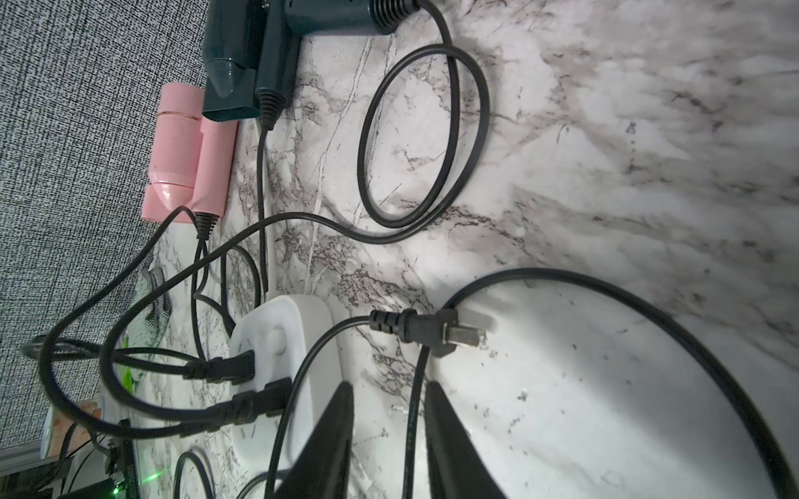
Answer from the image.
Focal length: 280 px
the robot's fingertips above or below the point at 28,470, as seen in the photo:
above
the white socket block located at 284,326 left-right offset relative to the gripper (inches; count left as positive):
3
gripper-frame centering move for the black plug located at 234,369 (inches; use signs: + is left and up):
(4, -3)
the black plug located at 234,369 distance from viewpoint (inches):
8
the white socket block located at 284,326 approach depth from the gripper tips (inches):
3
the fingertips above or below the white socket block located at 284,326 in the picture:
below
